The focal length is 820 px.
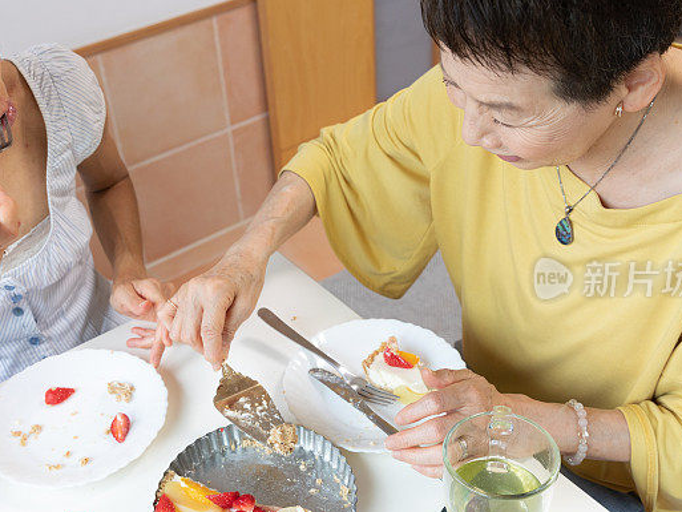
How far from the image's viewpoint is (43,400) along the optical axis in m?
1.13

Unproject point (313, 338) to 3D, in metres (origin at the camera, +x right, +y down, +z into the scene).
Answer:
(-0.04, 0.12, 1.20)

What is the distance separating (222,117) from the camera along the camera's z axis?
256cm

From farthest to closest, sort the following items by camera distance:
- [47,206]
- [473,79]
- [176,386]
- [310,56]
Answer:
[310,56] > [47,206] > [176,386] > [473,79]

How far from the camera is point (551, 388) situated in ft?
4.15

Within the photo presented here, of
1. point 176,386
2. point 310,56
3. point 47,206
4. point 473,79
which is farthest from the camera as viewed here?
point 310,56

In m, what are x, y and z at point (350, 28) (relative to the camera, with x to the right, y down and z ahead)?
(0.03, -0.75, 2.71)

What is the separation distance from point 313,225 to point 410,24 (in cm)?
79

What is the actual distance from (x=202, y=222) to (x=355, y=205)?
1365 mm

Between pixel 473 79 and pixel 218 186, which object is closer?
pixel 473 79

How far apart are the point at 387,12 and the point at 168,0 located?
0.87 m

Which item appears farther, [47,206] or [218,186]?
[218,186]

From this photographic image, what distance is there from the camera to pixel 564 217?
1.14 meters

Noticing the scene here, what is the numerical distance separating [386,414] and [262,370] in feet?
0.64

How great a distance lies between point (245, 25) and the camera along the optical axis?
2471 mm

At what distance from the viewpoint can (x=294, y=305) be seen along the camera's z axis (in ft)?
4.18

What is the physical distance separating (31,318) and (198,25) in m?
1.24

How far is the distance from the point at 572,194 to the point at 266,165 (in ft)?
5.84

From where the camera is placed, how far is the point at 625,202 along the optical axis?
1.09 metres

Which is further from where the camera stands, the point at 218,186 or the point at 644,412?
the point at 218,186

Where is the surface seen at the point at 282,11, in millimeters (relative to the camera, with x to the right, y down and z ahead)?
(-177, -737, 2476)

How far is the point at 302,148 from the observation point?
1.44 meters

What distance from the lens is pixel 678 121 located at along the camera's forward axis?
41.9 inches
